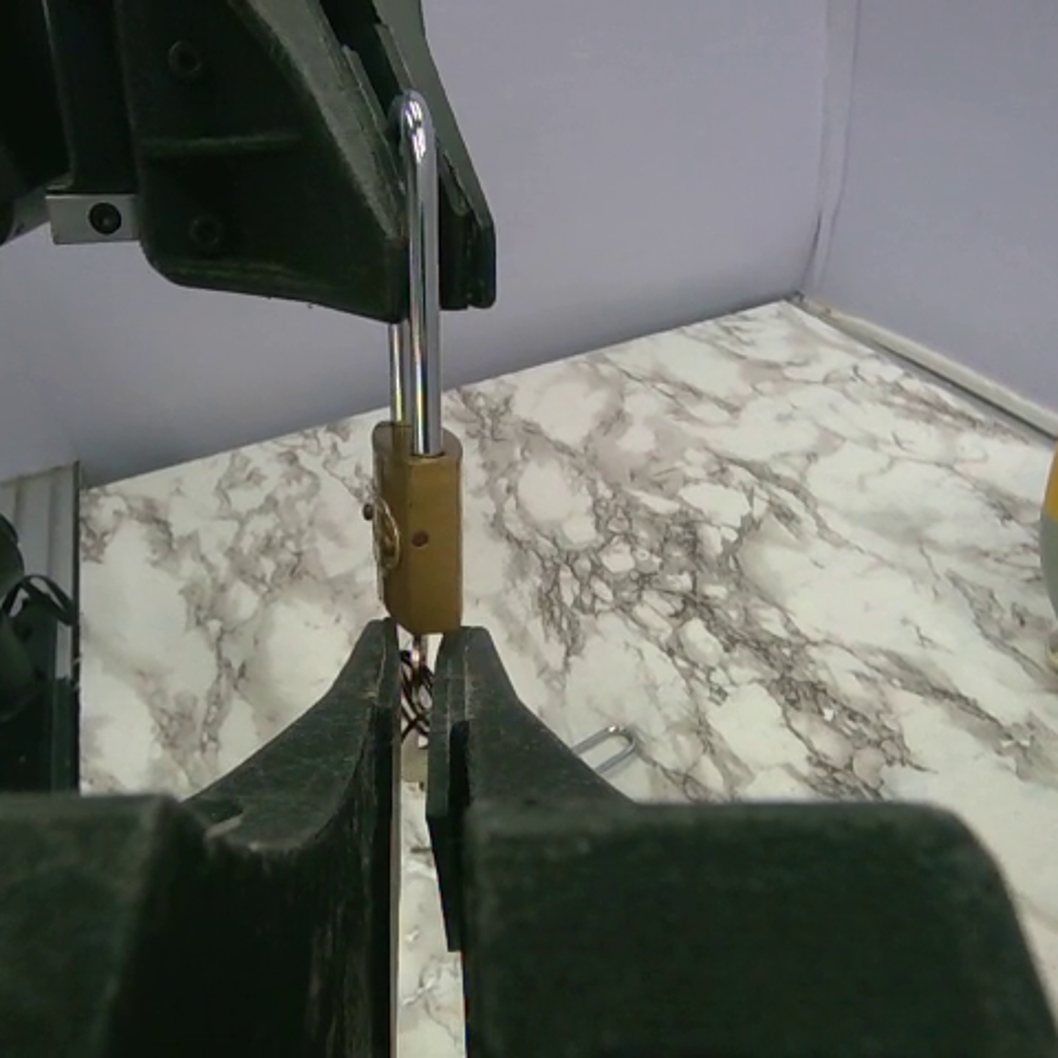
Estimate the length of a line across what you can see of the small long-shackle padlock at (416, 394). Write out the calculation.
Actual size ≈ 7.8 cm
Endpoints: (416, 93), (416, 635)
Apparent size = 635 - 93 = 542 px
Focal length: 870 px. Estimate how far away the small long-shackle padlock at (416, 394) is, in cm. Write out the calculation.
Depth = focal length * actual size / apparent size = 870 * 7.8 / 542 = 12.5 cm
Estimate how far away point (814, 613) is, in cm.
53.2
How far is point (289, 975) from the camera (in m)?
0.051
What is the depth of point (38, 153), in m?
0.252
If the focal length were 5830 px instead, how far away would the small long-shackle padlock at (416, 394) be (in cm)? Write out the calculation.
Depth = focal length * actual size / apparent size = 5830 * 7.8 / 542 = 83.9 cm
